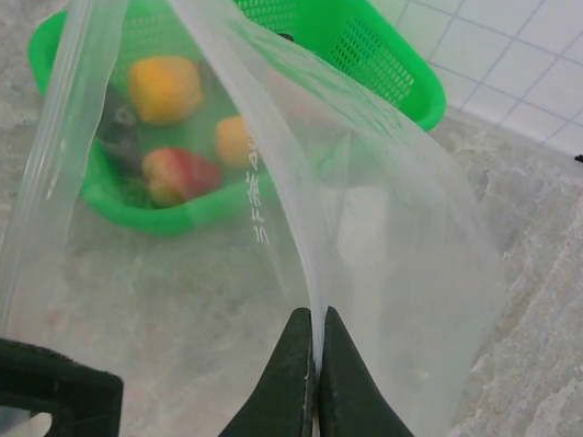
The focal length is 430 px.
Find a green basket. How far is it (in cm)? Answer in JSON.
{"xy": [328, 20], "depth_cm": 56.4}
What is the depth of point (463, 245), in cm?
47.0
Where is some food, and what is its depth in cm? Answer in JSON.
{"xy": [162, 83], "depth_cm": 44.9}
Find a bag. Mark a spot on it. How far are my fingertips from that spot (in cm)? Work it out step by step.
Where the fingertips would meet: at (315, 331), depth ~ 9.5 cm
Bag: at (167, 280), depth ~ 38.6 cm
Forward = object depth - fingertip depth = 38.6 - 9.5 = 29.1 cm
Right of the fingertips ~ -12.8 cm
Down from the fingertips ~ 6.1 cm
Distance = sqrt(forward**2 + right**2 + down**2) = sqrt(29.1**2 + (-12.8)**2 + 6.1**2) = 32.4 cm
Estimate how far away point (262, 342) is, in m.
0.373
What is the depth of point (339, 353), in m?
0.071
